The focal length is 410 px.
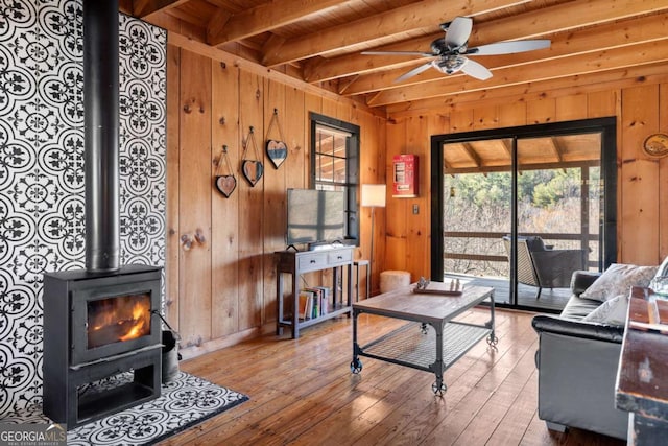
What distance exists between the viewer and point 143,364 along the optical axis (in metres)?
2.55

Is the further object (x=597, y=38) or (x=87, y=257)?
(x=597, y=38)

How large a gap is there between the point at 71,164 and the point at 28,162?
9.1 inches

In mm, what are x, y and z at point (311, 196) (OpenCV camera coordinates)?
(-228, -266, 4219)

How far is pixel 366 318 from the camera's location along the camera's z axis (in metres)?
4.77

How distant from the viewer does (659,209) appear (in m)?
4.36

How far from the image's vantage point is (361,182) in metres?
5.46

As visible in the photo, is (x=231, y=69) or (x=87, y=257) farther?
(x=231, y=69)

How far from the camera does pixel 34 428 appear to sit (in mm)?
2244

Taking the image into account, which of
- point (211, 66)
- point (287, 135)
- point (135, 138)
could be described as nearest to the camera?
point (135, 138)

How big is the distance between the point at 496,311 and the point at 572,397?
9.68 feet

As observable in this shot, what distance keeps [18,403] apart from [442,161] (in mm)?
5014

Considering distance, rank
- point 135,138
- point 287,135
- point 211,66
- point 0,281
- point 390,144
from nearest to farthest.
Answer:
point 0,281 < point 135,138 < point 211,66 < point 287,135 < point 390,144

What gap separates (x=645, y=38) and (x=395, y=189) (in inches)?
125

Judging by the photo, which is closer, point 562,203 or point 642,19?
point 642,19

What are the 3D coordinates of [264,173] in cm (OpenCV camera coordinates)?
(-68, -48, 404)

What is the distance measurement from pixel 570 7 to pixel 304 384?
3.40 m

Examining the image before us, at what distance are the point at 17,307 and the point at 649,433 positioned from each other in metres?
2.95

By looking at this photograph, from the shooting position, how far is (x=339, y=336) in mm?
4016

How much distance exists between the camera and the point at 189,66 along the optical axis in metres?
3.36

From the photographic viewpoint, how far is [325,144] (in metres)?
5.03

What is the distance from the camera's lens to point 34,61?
248cm

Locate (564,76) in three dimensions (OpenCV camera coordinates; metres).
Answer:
(2.49, -1.58, 4.48)
